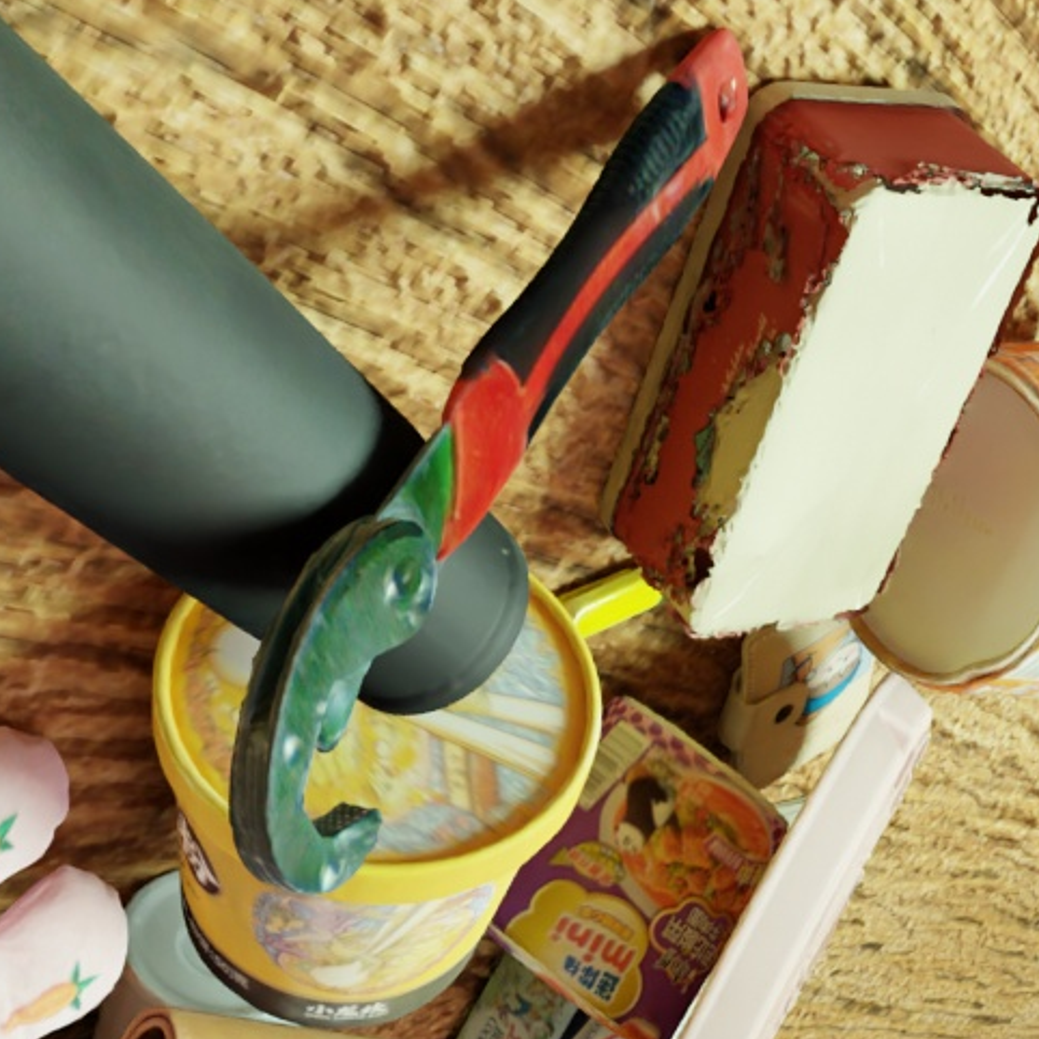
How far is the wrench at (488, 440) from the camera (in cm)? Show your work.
Opposite edges: (712, 30), (275, 887)
Real span across the view ≈ 23.0 cm
Span in the image = √((712 − 275)² + (887 − 30)²) = 962 px
Focal length ≈ 1980 px
Distance = focal length × real span ÷ span in the image = 1980 × 23.0 ÷ 962 = 47.3 cm
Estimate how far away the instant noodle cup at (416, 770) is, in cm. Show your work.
Opposite edges: (153, 739), (599, 739)
Real span across the view ≈ 12.7 cm
Span in the image = 599 − 153 = 446 px
Distance = focal length × real span ÷ span in the image = 1980 × 12.7 ÷ 446 = 56.4 cm
